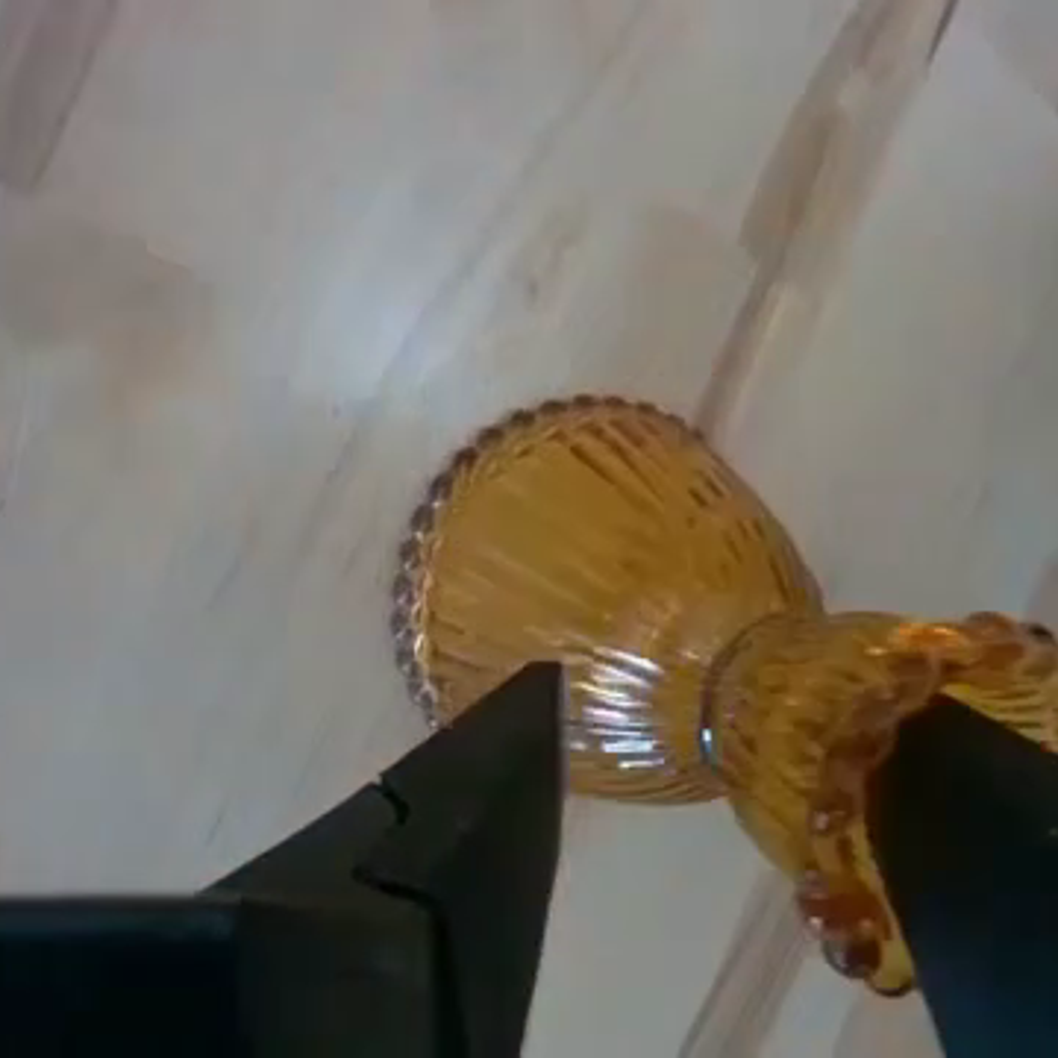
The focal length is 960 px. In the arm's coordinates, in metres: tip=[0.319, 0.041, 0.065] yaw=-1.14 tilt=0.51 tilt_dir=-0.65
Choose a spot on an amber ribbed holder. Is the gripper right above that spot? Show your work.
Amber ribbed holder: pixel (601, 556)
Going straight down, the gripper lands at: (713, 703)
Offset right in the image ≈ 0.000 m
Offset up in the image ≈ 0.013 m
Image right, in the arm's axes = (cos(yaw), sin(yaw)) = (cos(-1.14), sin(-1.14)) = (0.418, -0.909)
Image up, in the arm's axes = (-sin(yaw), cos(yaw)) = (0.909, 0.418)
Move = offset right × image right + offset up × image up = 0.000 × (0.418, -0.909) + 0.013 × (0.909, 0.418) = (0.012, 0.005) m
Target = tip + move = (0.319, 0.041) + (0.012, 0.005) = (0.331, 0.046) m
Length of the move = √(0.012² + 0.005²) = 0.013 m
Lined up (within 0.02 m)? 0.013 < 0.02, so yes
